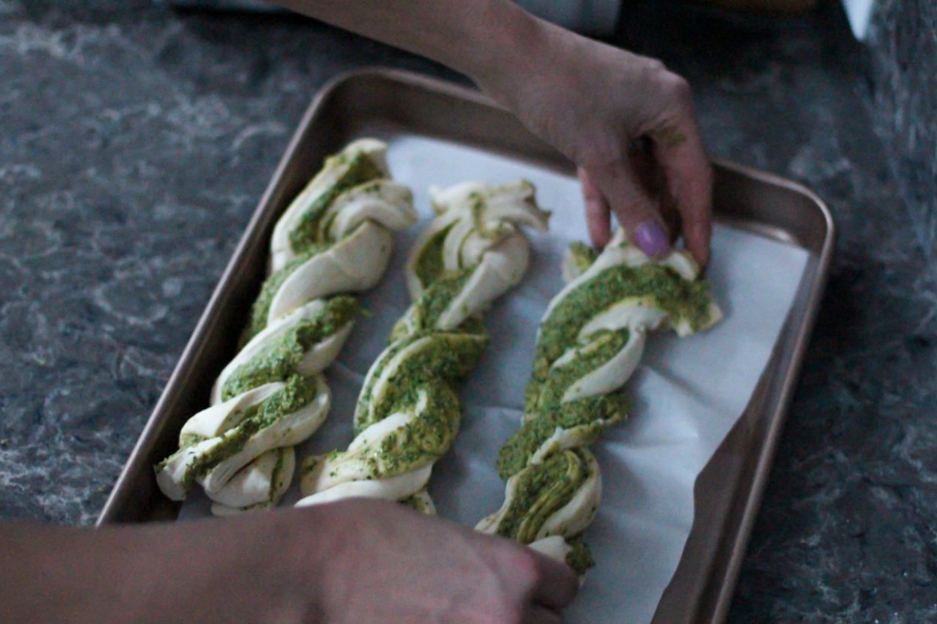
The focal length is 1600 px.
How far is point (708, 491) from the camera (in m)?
0.755
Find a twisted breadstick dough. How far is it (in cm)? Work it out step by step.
Position in the image: (294, 335)
Endpoints: (212, 511), (382, 146)
Size in the image = sqrt((382 - 212)^2 + (511 - 146)^2) = 403 px
Real size ≈ 19.5 cm
Depth = focal length * real size / size in the image = 1600 * 19.5 / 403 = 77.4 cm
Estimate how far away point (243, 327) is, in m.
0.806
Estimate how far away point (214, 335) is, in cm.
78.4
